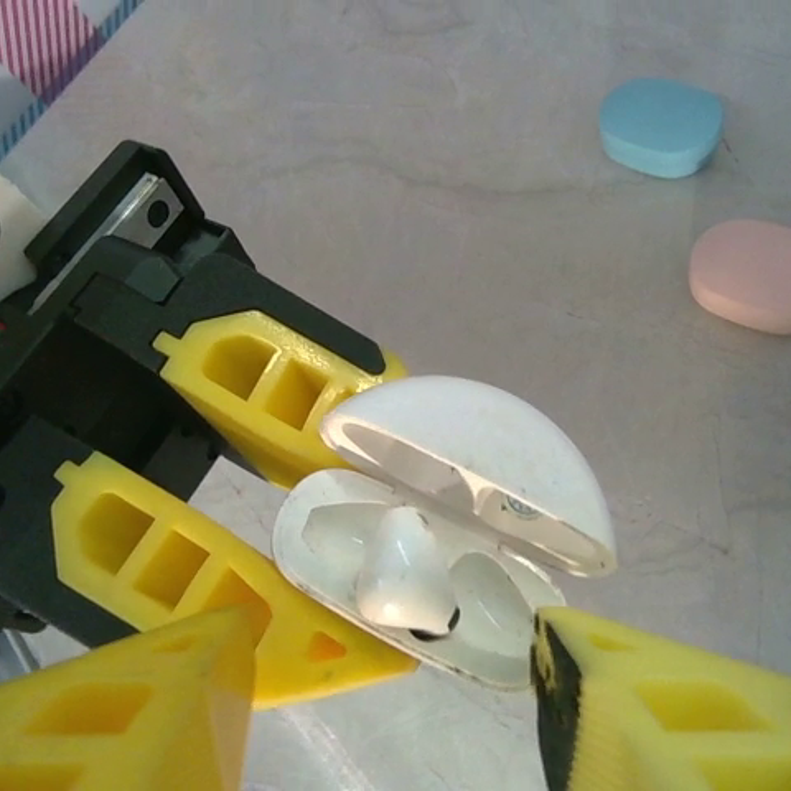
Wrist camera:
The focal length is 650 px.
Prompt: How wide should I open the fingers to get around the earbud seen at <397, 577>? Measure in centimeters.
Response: Around 1.3 centimeters across.

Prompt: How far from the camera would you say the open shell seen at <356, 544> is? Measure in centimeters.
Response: The depth is 10.0 centimeters.

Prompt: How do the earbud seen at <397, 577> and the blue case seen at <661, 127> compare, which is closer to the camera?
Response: The earbud sits closer.

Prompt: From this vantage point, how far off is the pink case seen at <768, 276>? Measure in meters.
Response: About 0.268 meters.

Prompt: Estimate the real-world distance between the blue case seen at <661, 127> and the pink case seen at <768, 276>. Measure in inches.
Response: It's about 3.7 inches.

